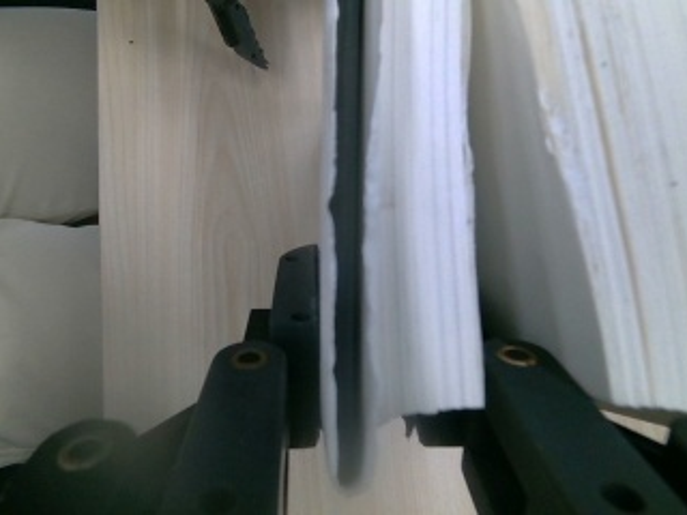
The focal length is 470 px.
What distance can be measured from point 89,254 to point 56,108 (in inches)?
4.69

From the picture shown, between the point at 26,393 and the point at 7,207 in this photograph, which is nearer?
the point at 26,393

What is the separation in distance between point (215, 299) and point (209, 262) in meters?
0.021

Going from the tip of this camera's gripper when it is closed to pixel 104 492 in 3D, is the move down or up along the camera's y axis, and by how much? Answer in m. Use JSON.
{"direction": "down", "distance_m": 0.020}

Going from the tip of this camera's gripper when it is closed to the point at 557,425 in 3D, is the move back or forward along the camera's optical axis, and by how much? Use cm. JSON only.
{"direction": "back", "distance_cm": 5.2}

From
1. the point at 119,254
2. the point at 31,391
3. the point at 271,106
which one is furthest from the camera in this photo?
the point at 31,391

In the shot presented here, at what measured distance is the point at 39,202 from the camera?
1.129 ft

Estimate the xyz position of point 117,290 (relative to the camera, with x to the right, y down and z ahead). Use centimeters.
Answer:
(-12.5, 1.8, 24.9)

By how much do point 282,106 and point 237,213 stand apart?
0.235 ft

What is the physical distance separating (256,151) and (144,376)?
141 millimetres

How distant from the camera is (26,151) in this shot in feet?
1.103

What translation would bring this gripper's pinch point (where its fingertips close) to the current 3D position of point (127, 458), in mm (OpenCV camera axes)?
(-28, 18, -57)

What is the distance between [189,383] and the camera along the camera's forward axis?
0.799ft

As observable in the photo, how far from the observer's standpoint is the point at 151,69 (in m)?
0.275

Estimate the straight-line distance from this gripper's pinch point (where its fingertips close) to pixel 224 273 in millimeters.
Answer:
159

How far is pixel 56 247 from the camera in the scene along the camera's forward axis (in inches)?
12.73

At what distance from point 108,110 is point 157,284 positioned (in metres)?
0.110

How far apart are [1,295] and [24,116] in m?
0.137

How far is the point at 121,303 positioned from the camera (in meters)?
0.248

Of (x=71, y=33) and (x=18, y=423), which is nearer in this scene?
(x=18, y=423)

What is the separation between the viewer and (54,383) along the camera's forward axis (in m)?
0.301

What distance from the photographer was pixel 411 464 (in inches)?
9.70

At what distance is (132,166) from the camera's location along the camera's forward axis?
0.263m

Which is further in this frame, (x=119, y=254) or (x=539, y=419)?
(x=119, y=254)

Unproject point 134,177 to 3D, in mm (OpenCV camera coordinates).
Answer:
(-121, -47, 262)

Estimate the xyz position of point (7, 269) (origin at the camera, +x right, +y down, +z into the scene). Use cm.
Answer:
(-23.3, 0.8, 30.8)

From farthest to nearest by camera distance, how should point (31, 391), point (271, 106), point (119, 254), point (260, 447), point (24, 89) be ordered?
1. point (24, 89)
2. point (31, 391)
3. point (271, 106)
4. point (119, 254)
5. point (260, 447)
